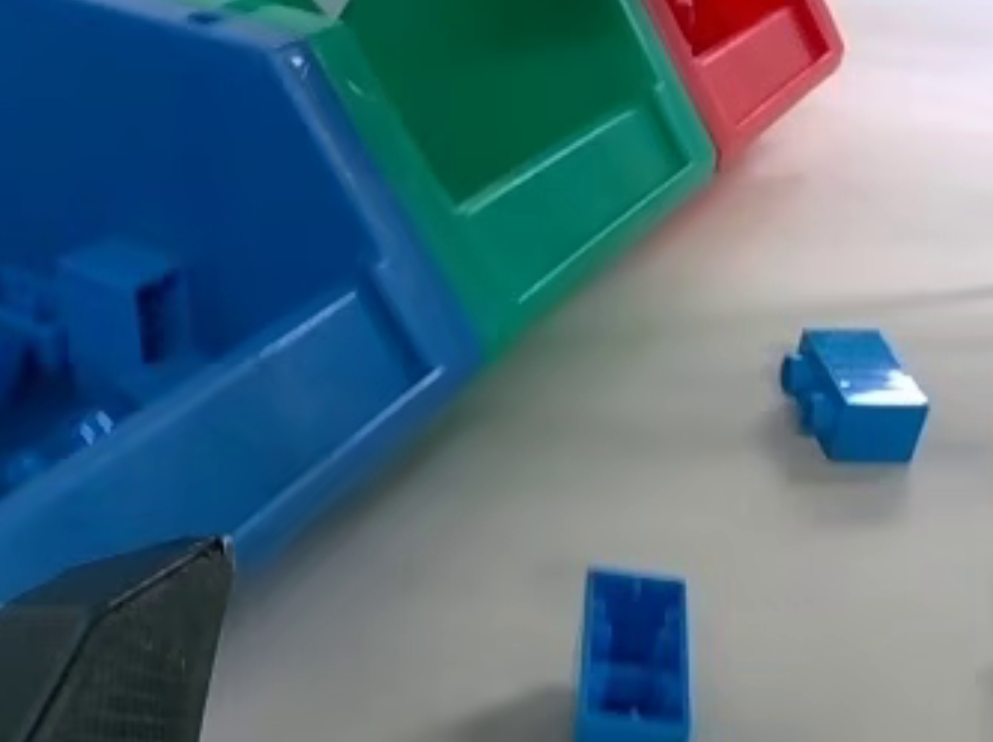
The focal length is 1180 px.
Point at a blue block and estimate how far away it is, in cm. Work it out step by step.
Location: (636, 657)
Edge pixels: (576, 687), (686, 697)
Size in the image = √((686 − 576)² + (697 − 687)²) = 110 px
True size ≈ 1.6 cm
Depth = focal length × true size / size in the image = 1180 × 1.6 / 110 = 17.2 cm
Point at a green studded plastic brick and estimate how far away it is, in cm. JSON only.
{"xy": [535, 180], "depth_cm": 24.5}
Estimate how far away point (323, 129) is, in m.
0.198
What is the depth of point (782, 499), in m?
0.247
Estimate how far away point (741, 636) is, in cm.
21.1
